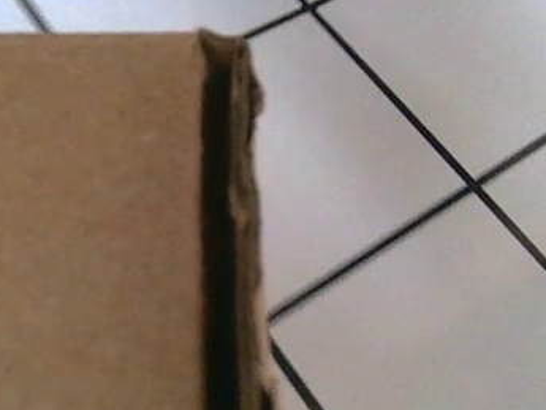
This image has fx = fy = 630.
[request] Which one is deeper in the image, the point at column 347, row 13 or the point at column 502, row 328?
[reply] The point at column 347, row 13 is more distant.
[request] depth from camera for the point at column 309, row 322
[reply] That's 20.5 cm.
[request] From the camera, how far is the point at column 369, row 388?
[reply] It's roughly 19.8 cm from the lens.
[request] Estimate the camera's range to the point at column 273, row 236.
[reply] It's roughly 21.7 cm from the lens.
